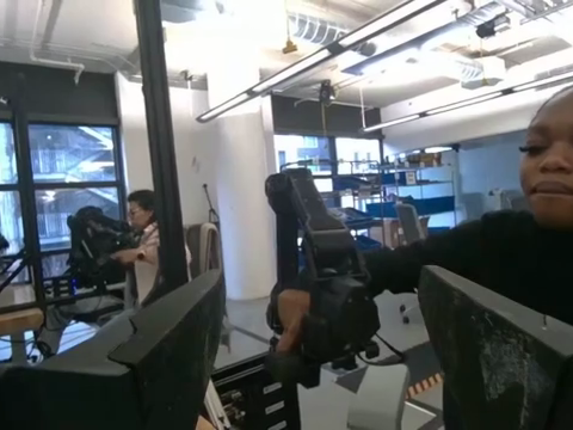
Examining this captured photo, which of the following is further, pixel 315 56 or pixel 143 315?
pixel 315 56

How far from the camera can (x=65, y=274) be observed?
2.662m

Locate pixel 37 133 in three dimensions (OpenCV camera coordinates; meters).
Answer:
(-2.742, -0.901, 4.266)

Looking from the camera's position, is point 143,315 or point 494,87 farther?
point 494,87

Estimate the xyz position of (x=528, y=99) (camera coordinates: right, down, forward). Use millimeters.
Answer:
(3094, -1475, 4878)

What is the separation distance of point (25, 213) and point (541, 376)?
2287mm

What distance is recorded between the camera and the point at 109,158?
448.7cm

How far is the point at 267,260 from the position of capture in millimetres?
4715

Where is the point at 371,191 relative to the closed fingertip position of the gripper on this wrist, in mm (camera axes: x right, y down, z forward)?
(1177, -343, 5269)

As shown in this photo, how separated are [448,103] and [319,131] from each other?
5.899 ft

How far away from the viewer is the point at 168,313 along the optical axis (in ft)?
0.248

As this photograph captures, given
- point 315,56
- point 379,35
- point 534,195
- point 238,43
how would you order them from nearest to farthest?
point 534,195 → point 379,35 → point 315,56 → point 238,43

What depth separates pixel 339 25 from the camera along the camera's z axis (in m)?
3.520

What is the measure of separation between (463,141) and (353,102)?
1.618 m

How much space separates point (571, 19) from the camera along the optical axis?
3.299 m

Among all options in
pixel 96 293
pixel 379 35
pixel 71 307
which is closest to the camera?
pixel 96 293

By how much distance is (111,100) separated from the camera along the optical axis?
14.950ft

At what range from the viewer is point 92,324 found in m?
3.020

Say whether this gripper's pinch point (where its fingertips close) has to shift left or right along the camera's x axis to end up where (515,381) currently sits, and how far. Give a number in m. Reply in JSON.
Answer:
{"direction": "right", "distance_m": 0.030}

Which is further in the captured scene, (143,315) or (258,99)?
(258,99)

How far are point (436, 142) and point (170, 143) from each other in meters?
5.299

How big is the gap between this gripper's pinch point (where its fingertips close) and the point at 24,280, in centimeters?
231.4

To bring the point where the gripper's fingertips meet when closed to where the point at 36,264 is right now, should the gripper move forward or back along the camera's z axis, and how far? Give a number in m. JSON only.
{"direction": "forward", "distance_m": 1.850}

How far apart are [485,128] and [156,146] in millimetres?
5380

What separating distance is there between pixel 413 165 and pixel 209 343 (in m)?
5.646

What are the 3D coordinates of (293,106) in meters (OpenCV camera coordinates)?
(0.093, -1.524, 5.475)

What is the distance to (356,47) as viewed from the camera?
3.490m
